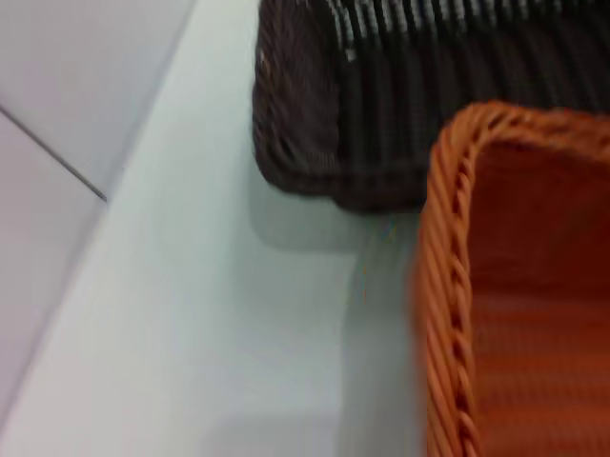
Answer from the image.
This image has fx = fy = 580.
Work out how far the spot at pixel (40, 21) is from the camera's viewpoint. 39.9cm
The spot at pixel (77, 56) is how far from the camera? 43.1cm
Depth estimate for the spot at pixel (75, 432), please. 36.8cm
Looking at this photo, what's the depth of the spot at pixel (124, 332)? 39.3cm
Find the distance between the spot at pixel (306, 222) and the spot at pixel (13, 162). 19.7cm
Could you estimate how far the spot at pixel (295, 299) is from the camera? 36.3cm
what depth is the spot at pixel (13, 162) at 38.7cm
